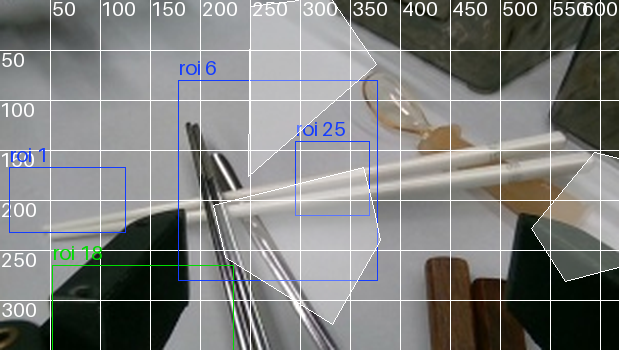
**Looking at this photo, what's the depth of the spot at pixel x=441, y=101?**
Approximately 10.0 in.

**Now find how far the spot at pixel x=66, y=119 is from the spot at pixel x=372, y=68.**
Just about 7.7 in.

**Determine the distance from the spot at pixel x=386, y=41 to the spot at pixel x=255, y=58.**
approx 3.5 in

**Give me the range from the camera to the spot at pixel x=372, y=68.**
About 11.2 in from the camera.

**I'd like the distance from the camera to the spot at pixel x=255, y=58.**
Close to 12.1 in.

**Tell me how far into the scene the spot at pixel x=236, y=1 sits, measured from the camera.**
Its depth is about 14.6 in.

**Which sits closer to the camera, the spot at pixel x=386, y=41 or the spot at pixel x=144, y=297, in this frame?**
The spot at pixel x=144, y=297 is in front.

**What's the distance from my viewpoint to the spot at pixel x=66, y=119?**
Roughly 11.0 in from the viewpoint.

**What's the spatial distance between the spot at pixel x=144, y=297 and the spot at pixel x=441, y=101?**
8.5 in or so.

